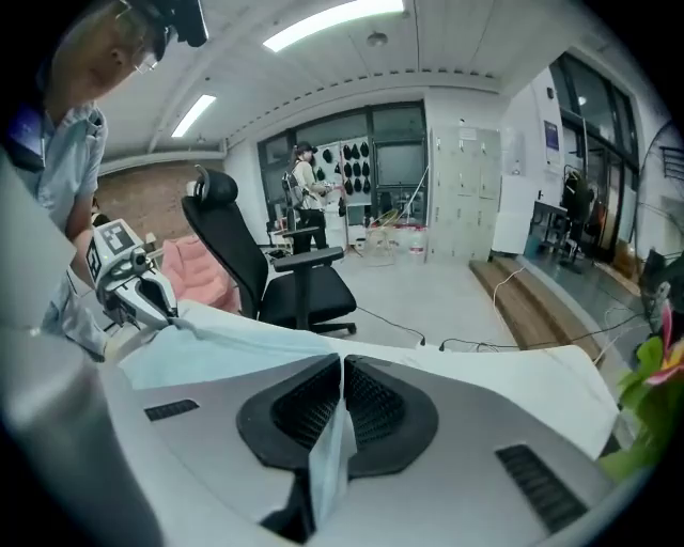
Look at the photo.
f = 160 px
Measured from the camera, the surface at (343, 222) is 2.47 m away.
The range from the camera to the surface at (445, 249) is 2.02 m.
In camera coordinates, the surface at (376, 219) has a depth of 2.71 m.
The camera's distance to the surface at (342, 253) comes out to 0.53 m.
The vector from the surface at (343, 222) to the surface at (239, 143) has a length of 3.18 m.
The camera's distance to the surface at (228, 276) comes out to 0.99 m.
